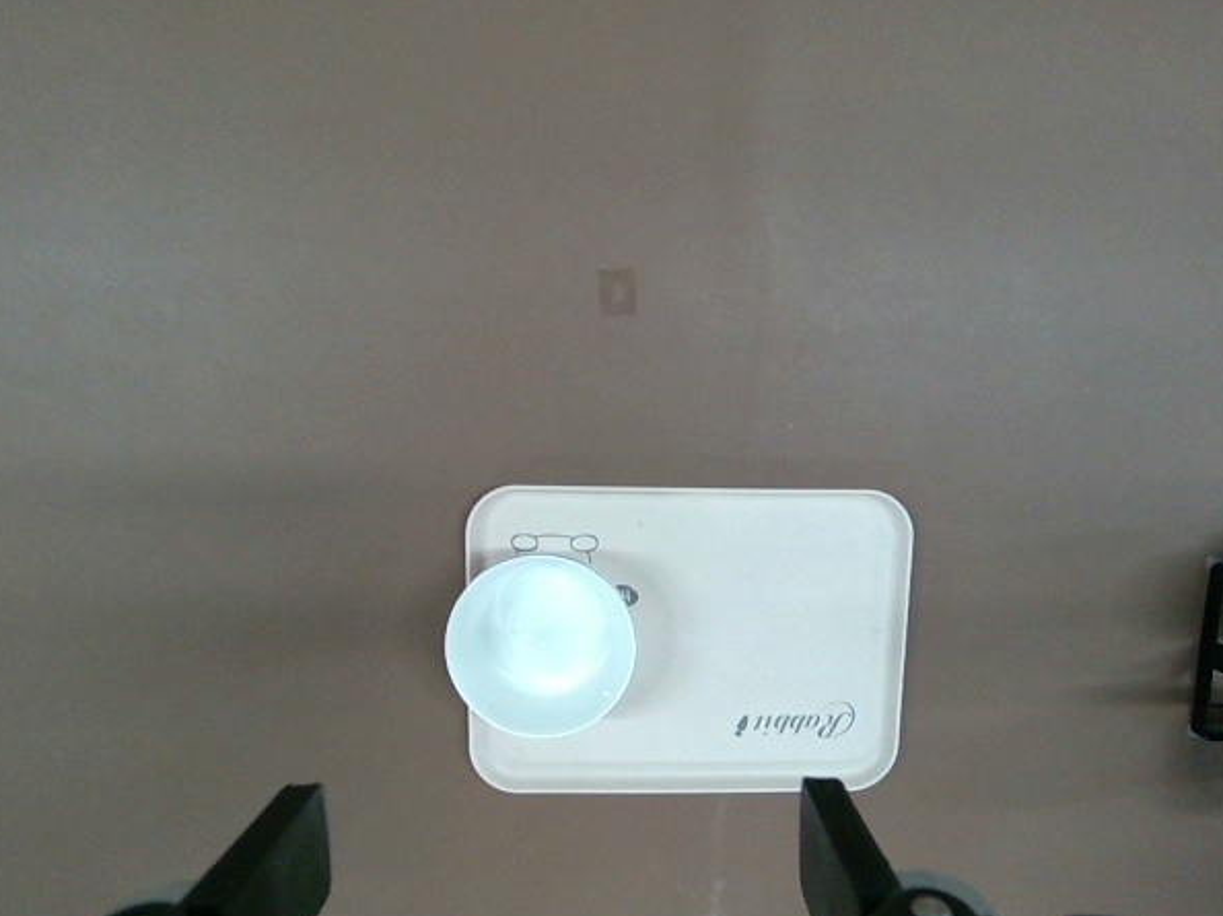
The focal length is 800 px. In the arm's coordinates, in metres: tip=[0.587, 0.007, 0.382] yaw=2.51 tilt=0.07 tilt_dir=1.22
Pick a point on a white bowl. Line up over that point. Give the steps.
White bowl: at (540, 630)
Where the gripper would land: (591, 498)
Gap right in the picture ≈ -0.037 m
Gap up in the picture ≈ -0.087 m
Picture right, in the arm's axes = (cos(yaw), sin(yaw)) = (cos(2.51), sin(2.51)) = (-0.807, 0.590)
Picture up, in the arm's axes = (-sin(yaw), cos(yaw)) = (-0.590, -0.807)
Move = gap right · picture right + gap up · picture up = -0.037 · (-0.807, 0.590) + (-0.087) · (-0.590, -0.807) = (0.081, 0.048) m
New position = tip + move = (0.587, 0.007) + (0.081, 0.048) = (0.668, 0.055) m
Distance to move = √(0.081² + 0.048²) = 0.094 m
Already lined up (within 0.02 m)? 0.094 ≥ 0.02, so no
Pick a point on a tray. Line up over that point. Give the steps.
Tray: at (764, 593)
Where the gripper would land: (591, 498)
Gap right in the picture ≈ 0.119 m
Gap up in the picture ≈ -0.069 m
Picture right, in the arm's axes = (cos(yaw), sin(yaw)) = (cos(2.51), sin(2.51)) = (-0.807, 0.590)
Picture up, in the arm's axes = (-sin(yaw), cos(yaw)) = (-0.590, -0.807)
Move = gap right · picture right + gap up · picture up = 0.119 · (-0.807, 0.590) + (-0.069) · (-0.590, -0.807) = (-0.055, 0.126) m
New position = tip + move = (0.587, 0.007) + (-0.055, 0.126) = (0.532, 0.133) m
Distance to move = √((-0.055)² + 0.126²) = 0.137 m
Already lined up (within 0.02 m)? 0.137 ≥ 0.02, so no
